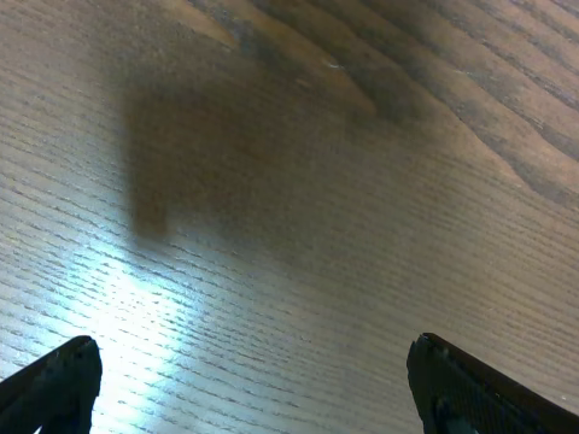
The surface at x=255, y=169 appears at a camera distance of 15.2 cm.
Of the two, the surface at x=419, y=268 and the surface at x=126, y=318, the farther is the surface at x=419, y=268.
Compared with the surface at x=15, y=415, the surface at x=567, y=252 is farther from the lens by 13.0 cm.
The camera sees the surface at x=364, y=145 at a depth of 16.0 cm.
